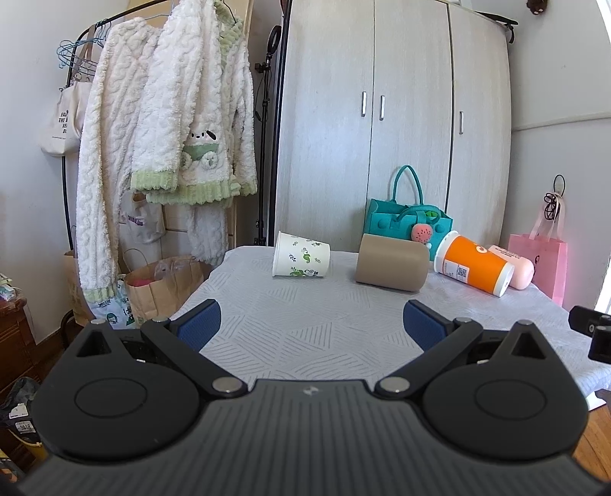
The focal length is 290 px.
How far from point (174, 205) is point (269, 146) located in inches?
19.42

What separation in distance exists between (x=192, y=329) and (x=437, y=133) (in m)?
1.153

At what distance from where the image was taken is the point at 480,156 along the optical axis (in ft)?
3.407

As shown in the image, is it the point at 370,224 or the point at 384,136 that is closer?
the point at 370,224

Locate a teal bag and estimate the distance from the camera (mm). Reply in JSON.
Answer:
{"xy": [406, 225], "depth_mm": 876}

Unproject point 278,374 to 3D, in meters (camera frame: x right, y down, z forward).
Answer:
(-0.026, 0.119, 0.221)

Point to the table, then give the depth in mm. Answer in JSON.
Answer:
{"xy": [305, 327], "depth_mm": 301}

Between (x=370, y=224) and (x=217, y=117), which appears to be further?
(x=370, y=224)

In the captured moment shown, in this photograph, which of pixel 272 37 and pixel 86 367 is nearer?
pixel 86 367

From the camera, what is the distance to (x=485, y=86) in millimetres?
959

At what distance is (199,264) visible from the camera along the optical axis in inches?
41.78

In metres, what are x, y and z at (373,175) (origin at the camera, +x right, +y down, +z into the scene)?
(0.241, -0.223, 1.039)

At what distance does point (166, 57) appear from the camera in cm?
52.1

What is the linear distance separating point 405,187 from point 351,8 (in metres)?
0.771

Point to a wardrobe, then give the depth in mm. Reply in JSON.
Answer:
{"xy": [382, 114], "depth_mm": 985}

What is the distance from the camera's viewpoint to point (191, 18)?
522mm

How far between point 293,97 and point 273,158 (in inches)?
9.51

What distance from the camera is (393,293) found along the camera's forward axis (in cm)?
39.6

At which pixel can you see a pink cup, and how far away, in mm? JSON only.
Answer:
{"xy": [513, 266], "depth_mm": 382}

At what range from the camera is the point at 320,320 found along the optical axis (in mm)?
317

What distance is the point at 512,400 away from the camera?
4.4 cm

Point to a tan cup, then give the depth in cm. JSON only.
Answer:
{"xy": [390, 263], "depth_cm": 39.4}
